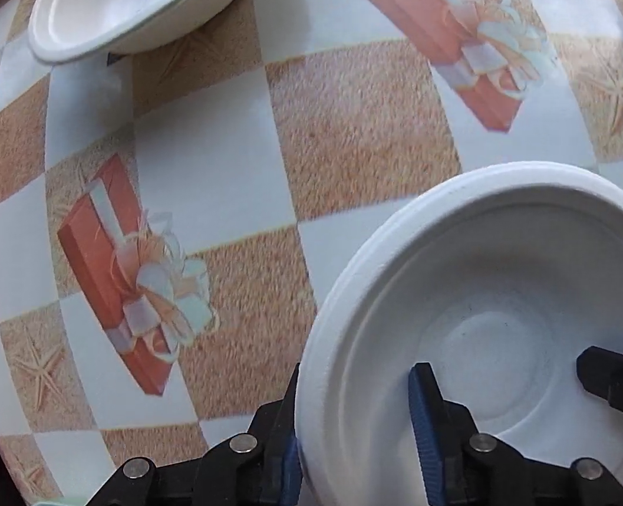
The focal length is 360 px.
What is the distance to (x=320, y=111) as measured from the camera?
125 mm

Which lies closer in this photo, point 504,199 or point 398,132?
point 504,199

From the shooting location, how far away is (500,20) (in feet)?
0.38

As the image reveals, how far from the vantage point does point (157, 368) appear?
0.438 feet

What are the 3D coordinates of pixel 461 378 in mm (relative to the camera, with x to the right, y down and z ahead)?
(52, 44, 114)

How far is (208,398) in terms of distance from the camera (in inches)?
5.13

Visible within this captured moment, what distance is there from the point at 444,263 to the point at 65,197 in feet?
0.54

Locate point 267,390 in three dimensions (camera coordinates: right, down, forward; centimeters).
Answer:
(-1.7, 5.0, 12.7)

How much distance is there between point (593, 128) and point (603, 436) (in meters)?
0.12

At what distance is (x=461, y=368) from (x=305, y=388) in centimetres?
6.3

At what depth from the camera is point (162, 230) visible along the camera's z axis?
0.438 ft

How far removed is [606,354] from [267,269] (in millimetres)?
124

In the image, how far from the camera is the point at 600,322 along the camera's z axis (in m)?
0.10

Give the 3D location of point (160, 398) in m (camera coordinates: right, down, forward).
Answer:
(-0.065, 0.058, 0.133)

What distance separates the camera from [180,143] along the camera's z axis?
133 mm

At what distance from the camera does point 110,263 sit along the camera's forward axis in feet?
0.45

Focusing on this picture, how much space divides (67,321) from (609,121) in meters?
0.26

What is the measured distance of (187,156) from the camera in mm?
132

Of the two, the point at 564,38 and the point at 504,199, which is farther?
the point at 564,38

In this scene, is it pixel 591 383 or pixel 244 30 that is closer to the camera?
pixel 591 383

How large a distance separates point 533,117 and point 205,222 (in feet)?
0.43
